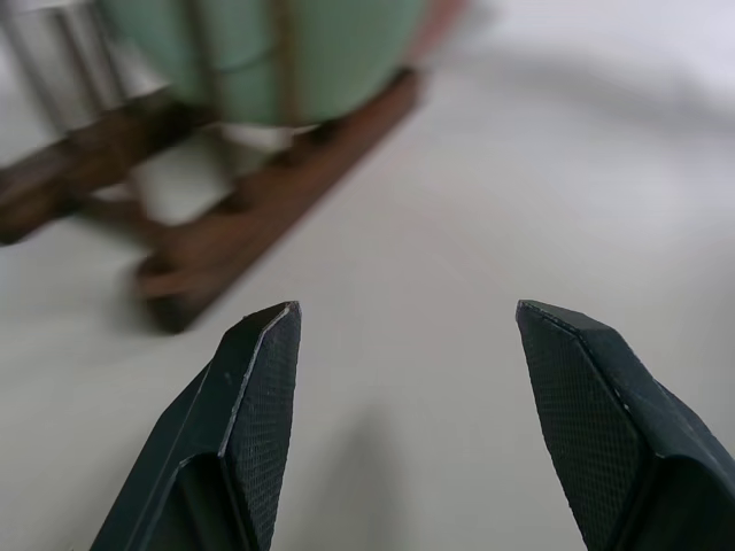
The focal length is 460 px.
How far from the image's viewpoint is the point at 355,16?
158 mm

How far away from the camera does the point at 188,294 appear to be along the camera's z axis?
15.5 cm

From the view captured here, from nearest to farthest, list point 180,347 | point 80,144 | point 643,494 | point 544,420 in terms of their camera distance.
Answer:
point 643,494 → point 544,420 → point 180,347 → point 80,144

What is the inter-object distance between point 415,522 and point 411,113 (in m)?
0.221

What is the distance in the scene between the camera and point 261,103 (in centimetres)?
19.2

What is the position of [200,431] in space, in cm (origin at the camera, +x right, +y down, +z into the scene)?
(-2.3, 2.1, 6.2)

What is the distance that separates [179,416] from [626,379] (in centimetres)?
6.6

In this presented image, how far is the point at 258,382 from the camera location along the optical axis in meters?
0.073

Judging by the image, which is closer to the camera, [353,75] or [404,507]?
[404,507]

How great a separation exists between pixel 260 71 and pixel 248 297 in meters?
0.089

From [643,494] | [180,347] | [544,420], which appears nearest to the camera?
[643,494]

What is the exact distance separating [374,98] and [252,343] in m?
0.196

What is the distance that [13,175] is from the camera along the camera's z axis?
191mm

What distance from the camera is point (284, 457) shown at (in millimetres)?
86

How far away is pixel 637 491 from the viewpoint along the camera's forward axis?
6.1cm

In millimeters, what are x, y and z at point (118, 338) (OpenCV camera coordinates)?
(-87, 21, 157)

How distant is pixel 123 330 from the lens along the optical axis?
160 mm

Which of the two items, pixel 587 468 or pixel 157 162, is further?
pixel 157 162

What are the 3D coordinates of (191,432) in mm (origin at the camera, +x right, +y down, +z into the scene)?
(-25, 21, 62)

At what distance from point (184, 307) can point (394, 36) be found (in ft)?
0.412

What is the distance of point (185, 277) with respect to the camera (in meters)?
0.153

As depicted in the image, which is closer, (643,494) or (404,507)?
(643,494)

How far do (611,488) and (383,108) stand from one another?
211 millimetres
